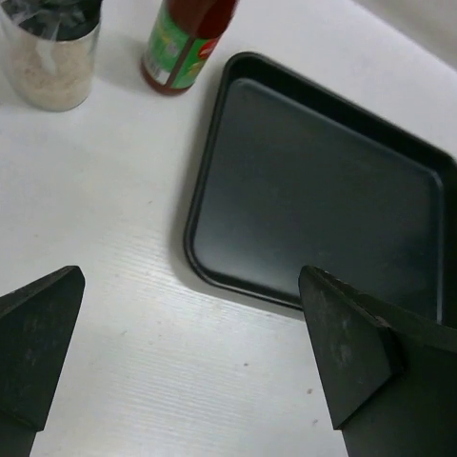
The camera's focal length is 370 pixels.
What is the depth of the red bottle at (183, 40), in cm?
28.8
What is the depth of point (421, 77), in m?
0.508
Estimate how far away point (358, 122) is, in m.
0.423
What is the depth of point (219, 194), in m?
0.349
